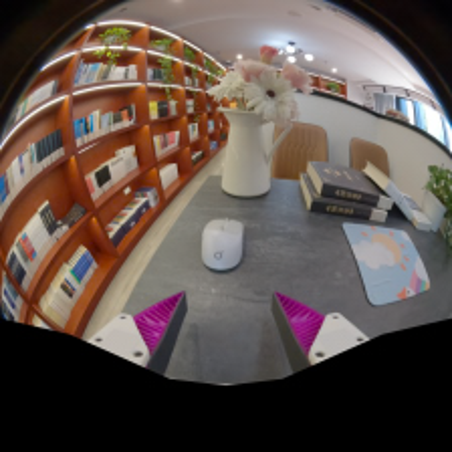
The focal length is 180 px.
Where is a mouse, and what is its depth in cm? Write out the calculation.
Pixel: (222, 239)
Edge pixels: (202, 244), (243, 244)
Size in pixels = 243 - 202 = 41 px
Physical size: about 6.0 cm
Depth = focal length * physical size / size in pixels = 180 * 6.0 / 41 = 26.3 cm
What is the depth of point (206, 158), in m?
2.98
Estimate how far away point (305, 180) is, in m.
0.42
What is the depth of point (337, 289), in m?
0.21
